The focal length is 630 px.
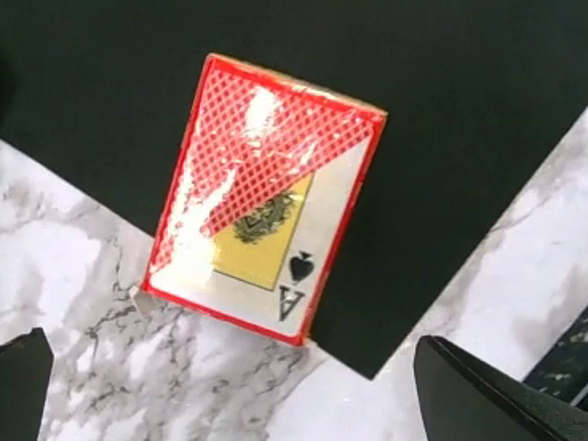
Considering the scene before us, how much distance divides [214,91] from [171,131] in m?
0.033

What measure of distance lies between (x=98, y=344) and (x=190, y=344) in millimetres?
41

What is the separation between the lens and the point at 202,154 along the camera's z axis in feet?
0.736

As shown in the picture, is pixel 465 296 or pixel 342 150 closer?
pixel 342 150

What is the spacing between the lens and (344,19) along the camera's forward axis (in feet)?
0.766

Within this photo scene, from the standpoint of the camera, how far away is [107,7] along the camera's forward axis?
0.238 metres

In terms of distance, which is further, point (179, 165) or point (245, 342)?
point (245, 342)

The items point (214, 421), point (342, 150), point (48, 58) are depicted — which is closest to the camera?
point (342, 150)

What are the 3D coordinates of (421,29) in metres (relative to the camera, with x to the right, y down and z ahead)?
(0.045, -0.068, 0.232)

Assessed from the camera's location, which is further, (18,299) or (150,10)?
(18,299)

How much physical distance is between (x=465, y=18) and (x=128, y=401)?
0.204 m

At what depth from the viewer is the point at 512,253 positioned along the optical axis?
24.4 centimetres

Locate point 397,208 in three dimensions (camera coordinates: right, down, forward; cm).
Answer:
(3.9, -0.4, 24.4)

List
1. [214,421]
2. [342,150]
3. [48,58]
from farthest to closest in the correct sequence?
[214,421]
[48,58]
[342,150]

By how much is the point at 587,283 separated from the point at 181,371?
167mm

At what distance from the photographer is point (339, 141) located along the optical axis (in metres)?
0.219

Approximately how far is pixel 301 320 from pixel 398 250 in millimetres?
48

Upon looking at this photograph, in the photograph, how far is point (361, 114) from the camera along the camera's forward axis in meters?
0.217

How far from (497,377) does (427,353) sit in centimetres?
2.8

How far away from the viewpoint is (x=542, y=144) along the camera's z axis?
23.7 centimetres

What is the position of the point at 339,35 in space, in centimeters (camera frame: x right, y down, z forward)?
(1.6, -6.7, 23.5)

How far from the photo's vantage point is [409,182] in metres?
0.242

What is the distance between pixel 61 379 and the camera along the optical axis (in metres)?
0.267
